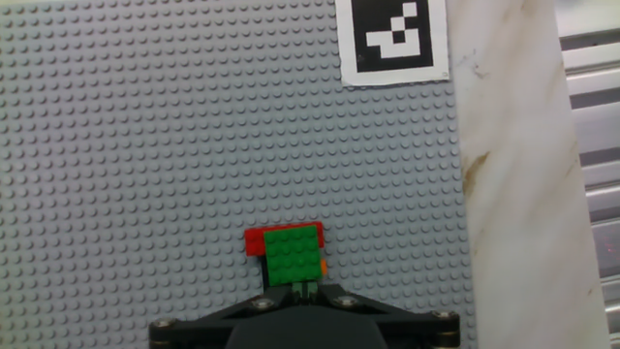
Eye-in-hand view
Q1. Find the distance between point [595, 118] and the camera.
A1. 29.8 cm

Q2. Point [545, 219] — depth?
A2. 29.4 cm

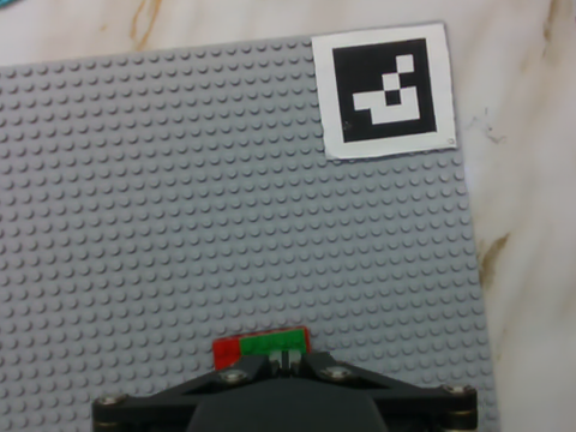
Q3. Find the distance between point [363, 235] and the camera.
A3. 28.6 cm

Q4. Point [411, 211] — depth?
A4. 28.8 cm

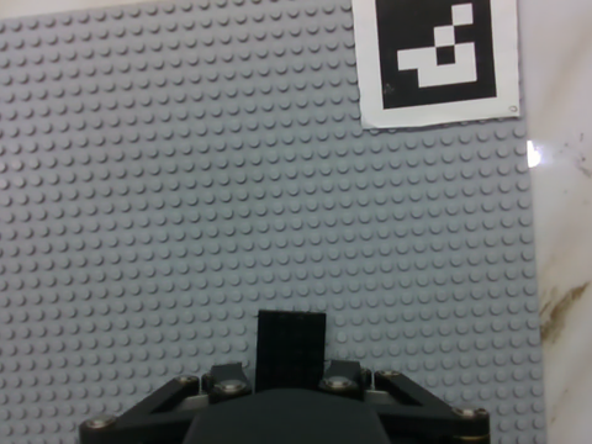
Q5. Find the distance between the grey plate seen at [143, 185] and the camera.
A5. 25.9 cm

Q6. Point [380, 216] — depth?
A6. 25.7 cm

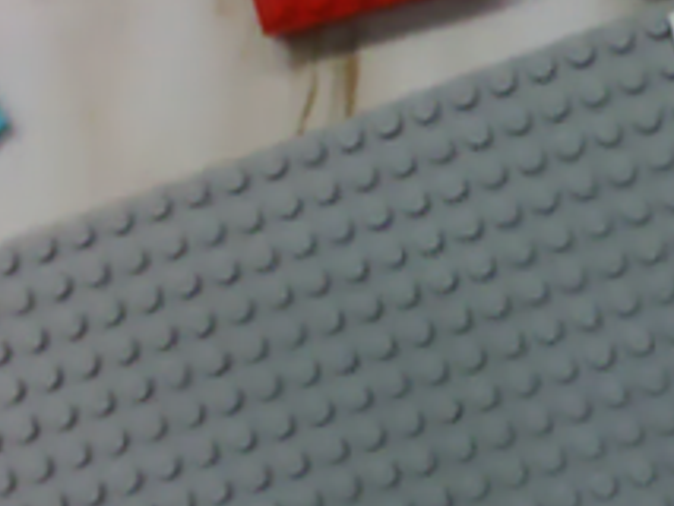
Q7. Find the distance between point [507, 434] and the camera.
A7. 26.7 cm

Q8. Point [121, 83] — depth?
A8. 28.5 cm

